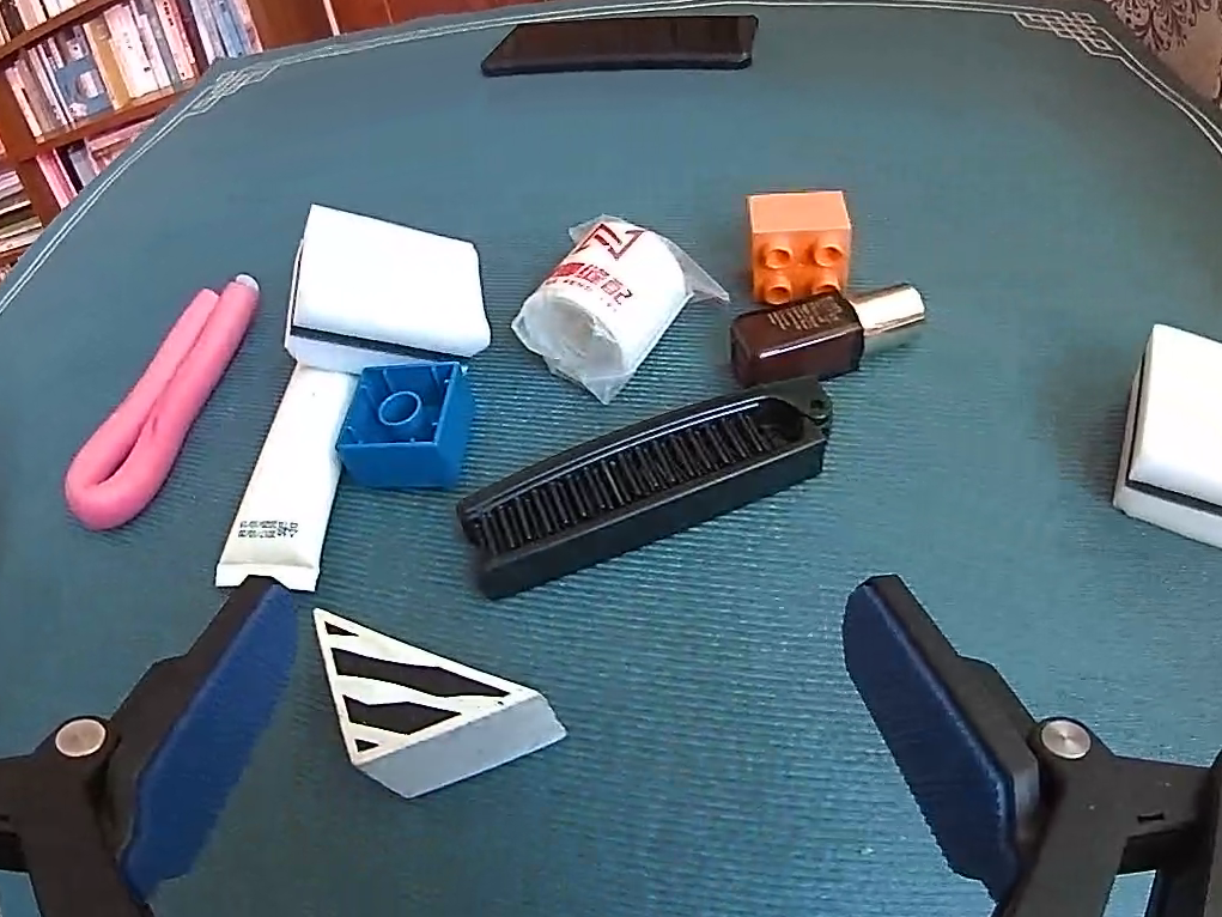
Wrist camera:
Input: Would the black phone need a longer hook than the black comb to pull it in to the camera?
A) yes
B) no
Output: A)
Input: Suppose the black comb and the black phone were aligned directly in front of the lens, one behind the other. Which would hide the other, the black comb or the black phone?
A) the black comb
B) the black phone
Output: A)
